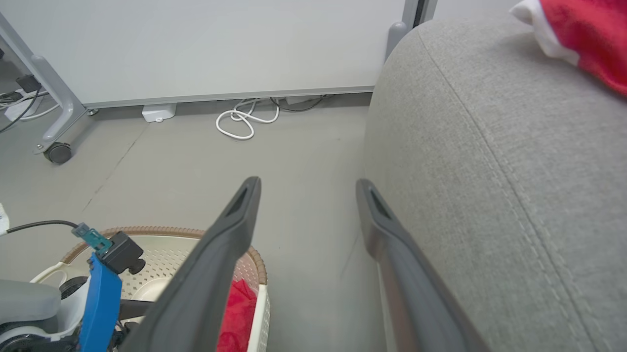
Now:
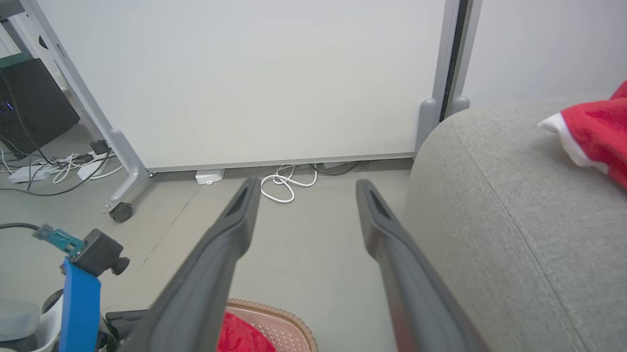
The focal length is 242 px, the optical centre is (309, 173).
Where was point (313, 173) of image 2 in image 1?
[275, 109]
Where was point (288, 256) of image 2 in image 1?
hidden
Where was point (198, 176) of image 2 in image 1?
[145, 112]
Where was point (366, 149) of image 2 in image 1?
[331, 81]
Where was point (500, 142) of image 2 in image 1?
[466, 42]
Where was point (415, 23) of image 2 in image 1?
out of view
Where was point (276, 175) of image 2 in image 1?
[234, 110]
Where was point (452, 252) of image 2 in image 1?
[404, 162]
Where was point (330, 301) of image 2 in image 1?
[288, 232]
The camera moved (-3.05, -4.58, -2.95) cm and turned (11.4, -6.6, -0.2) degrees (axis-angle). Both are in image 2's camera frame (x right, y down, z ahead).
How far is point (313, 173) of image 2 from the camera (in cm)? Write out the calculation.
In image 1: (275, 109)
Lens distortion: small
Corrected for the turn = (275, 109) rotated by (-11.4, 6.6, 0.2) degrees = (304, 159)
Parallax in y = 159 - 173 = -14 px
Pixels from centre = 159 - 173 = -14 px
Depth = (focal length · move down - pixels from centre · move ahead) / parallax = (242 · (-4.58) - (-14) · (-2.95)) / (-14) = (-1108.36 - 41.3) / (-14) = -1149.66 / (-14) = 82.1 cm
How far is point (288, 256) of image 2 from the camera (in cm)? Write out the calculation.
In image 1: hidden, so can't triangulate
Estimated depth ≈ 58.2 cm
